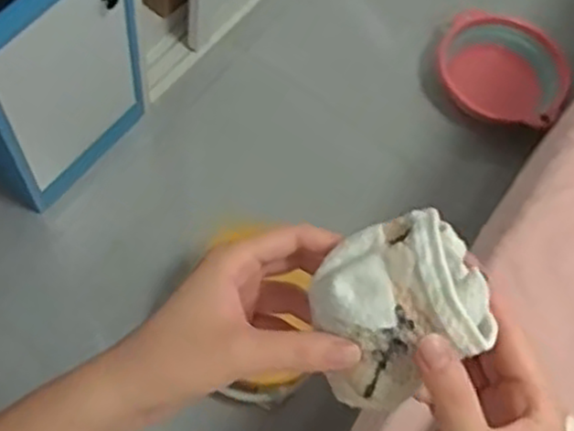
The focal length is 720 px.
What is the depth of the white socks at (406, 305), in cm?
31.9
